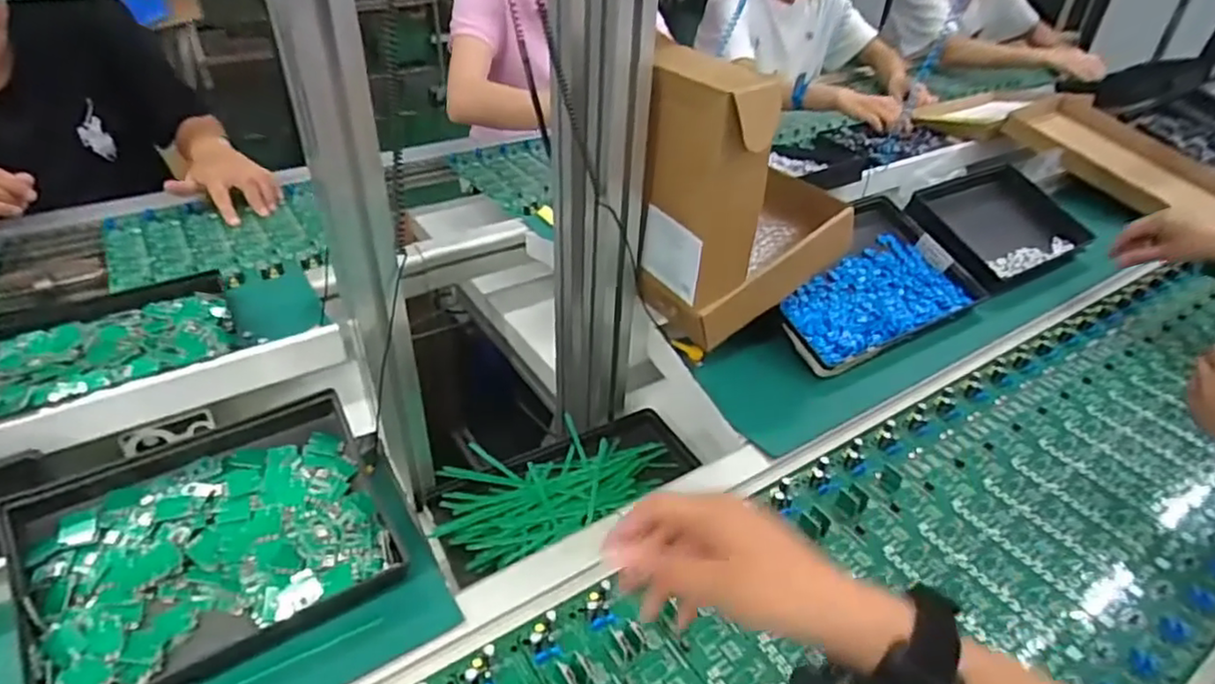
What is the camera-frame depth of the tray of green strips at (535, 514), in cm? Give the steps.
Opposite edges: (432, 533), (662, 418)
Real size parallel to the image plane ≈ 27.9 cm
Size in pixels = sqrt((662 - 432)^2 + (533 - 418)^2) = 257 px
Focal length ≈ 670 px
Depth = focal length * real size / size in pixels = 670 * 27.9 / 257 = 72.7 cm
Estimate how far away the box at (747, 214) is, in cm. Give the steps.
Opposite edges: (705, 54), (705, 351)
Real size parallel to the image plane ≈ 29.9 cm
Size in pixels = 351 - 54 = 297 px
Depth = focal length * real size / size in pixels = 670 * 29.9 / 297 = 67.5 cm
